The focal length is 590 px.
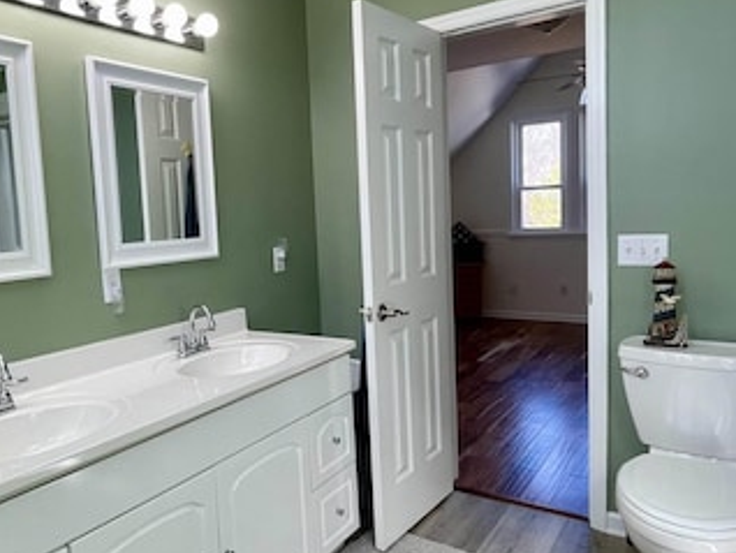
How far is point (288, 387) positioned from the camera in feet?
6.01

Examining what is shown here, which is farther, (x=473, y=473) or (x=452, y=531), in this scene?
(x=473, y=473)

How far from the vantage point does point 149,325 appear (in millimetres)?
2006

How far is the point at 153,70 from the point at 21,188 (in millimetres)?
643

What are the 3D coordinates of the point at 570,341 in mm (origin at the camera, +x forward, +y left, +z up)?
(5634, -1766, -580)

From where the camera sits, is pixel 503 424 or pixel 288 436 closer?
pixel 288 436

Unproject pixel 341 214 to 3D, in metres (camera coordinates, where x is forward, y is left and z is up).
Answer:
(2.83, 0.15, 0.30)

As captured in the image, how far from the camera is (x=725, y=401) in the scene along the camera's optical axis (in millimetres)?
2012

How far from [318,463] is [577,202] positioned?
4.98 metres

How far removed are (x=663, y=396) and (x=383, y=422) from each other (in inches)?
36.3

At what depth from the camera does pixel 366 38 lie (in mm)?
2046

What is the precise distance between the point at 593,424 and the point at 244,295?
57.3 inches

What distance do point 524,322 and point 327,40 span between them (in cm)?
443

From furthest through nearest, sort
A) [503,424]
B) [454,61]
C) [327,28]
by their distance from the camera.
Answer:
[454,61] > [503,424] > [327,28]

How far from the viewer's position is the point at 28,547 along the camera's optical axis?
111 centimetres

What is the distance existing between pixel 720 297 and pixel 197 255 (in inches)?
72.3

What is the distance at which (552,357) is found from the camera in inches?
198

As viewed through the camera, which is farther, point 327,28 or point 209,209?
point 327,28

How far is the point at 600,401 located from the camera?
7.86 feet

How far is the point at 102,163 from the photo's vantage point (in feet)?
5.91

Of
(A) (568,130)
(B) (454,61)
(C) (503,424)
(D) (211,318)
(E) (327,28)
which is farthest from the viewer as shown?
(A) (568,130)

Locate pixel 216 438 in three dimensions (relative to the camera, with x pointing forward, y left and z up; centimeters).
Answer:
(155, 41, -43)

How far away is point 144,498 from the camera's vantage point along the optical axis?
4.43 ft
